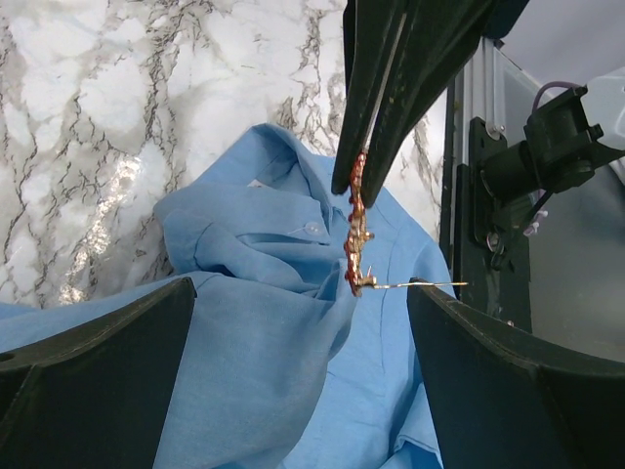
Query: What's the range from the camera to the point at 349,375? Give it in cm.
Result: 29.4 centimeters
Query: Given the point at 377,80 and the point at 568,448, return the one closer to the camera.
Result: The point at 568,448
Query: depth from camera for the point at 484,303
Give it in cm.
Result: 43.0 centimeters
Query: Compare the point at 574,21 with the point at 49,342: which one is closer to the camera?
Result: The point at 49,342
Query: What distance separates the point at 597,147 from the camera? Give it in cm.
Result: 36.6 centimeters
